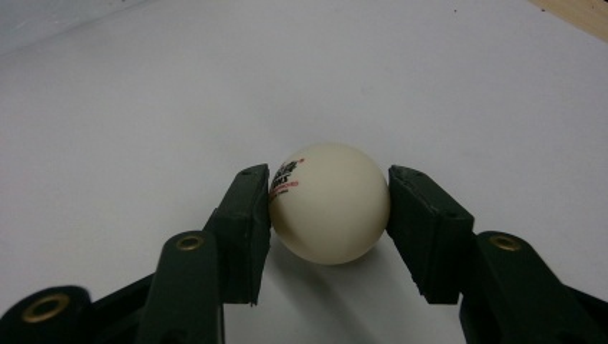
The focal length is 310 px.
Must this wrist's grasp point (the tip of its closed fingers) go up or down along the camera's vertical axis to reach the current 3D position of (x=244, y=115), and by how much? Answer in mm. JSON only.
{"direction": "up", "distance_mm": 34}

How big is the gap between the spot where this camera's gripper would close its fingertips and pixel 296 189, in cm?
3.9

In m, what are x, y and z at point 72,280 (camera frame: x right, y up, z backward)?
(-0.077, -0.036, -0.103)

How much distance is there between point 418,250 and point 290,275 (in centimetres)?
4.9

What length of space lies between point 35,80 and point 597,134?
26.6cm

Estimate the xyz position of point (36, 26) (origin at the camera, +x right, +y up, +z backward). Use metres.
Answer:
(-0.136, 0.075, -0.158)

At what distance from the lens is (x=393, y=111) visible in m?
0.147

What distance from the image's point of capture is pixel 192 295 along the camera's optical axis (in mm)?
53

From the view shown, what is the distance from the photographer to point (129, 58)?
0.152 m

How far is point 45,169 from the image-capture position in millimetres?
121

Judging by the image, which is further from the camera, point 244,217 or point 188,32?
point 188,32

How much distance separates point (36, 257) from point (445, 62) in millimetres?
198

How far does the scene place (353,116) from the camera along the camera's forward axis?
0.144 m

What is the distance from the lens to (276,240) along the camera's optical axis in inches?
4.35

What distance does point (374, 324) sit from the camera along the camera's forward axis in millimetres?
103

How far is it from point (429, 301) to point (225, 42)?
0.150m

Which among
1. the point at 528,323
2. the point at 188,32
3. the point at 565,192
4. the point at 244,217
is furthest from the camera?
the point at 188,32

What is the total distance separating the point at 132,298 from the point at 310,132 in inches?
3.72

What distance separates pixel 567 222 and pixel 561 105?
0.067m

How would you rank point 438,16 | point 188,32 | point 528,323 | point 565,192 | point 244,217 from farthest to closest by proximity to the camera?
point 438,16 → point 188,32 → point 565,192 → point 244,217 → point 528,323

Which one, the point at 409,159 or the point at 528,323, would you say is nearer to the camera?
the point at 528,323

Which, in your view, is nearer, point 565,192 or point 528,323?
point 528,323

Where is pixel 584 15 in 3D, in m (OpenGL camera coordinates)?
(0.199, 0.112, -0.220)

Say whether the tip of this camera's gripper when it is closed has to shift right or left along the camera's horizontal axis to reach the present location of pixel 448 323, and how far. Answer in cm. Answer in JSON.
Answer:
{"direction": "right", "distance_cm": 4.0}

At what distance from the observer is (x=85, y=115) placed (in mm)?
134

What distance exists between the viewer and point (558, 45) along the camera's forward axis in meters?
0.179

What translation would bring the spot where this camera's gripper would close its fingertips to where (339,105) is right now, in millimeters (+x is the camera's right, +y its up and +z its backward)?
(8, 40, -34)
